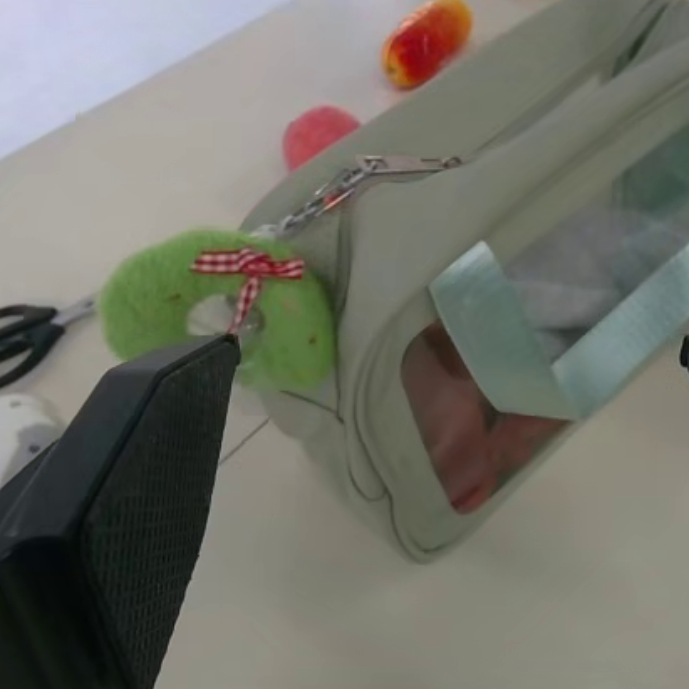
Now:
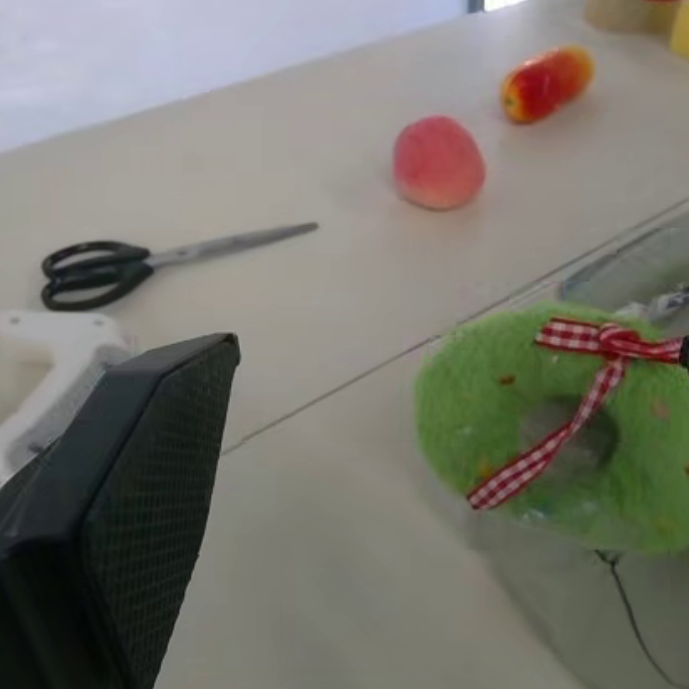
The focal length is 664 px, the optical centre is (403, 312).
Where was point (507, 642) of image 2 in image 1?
[467, 640]
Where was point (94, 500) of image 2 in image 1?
on the gripper
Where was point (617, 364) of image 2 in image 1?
moved
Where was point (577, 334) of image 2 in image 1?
moved
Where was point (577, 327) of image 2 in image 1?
moved
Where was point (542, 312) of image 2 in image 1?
moved
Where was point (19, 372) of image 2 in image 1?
out of view
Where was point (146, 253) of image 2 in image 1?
[53, 312]
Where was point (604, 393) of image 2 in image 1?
moved
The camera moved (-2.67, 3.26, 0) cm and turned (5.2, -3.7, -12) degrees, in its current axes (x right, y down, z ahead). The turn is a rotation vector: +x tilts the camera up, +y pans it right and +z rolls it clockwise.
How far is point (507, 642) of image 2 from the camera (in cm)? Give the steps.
Same point in image 1: (467, 640)
Lens distortion: small
Without the rotation = (467, 640) rotated by (-5.2, 3.7, 12) degrees = (434, 732)
Shift in y = 732 - 642 = 90 px
Pixels from centre = 732 - 312 = 420 px
Depth = (focal length * move down - pixels from centre * move ahead) / shift = (664 * 3.26 - 420 * 0) / 90 = (2164.64 - 0) / 90 = 2164.64 / 90 = 24.1 cm
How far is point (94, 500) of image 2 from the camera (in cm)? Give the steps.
Same point in image 1: it moves with the camera, so can't triangulate
Depth by eye ~ 6.0 cm
